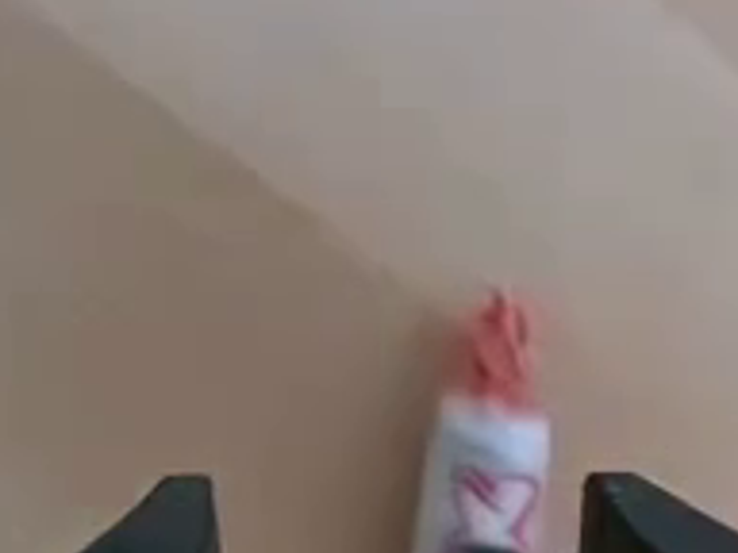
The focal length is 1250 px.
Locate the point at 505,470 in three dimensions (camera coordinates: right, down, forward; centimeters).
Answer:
(1.5, 2.2, 14.1)

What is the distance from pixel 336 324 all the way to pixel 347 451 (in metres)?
0.014

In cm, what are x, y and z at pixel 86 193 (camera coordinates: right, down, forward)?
(-3.1, -0.9, 13.8)

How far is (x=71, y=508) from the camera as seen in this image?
137 mm

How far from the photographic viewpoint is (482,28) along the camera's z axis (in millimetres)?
145

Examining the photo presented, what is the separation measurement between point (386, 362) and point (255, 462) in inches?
0.73

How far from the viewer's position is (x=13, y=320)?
0.449ft

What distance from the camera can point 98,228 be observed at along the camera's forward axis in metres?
0.138

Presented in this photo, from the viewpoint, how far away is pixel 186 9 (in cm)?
14.0

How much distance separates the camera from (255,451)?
140 millimetres

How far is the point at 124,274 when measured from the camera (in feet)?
0.455

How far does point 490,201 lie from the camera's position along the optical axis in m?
0.145

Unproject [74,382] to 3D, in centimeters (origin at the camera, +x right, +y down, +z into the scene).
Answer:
(-3.3, 1.2, 13.8)

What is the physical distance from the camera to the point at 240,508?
0.140 meters
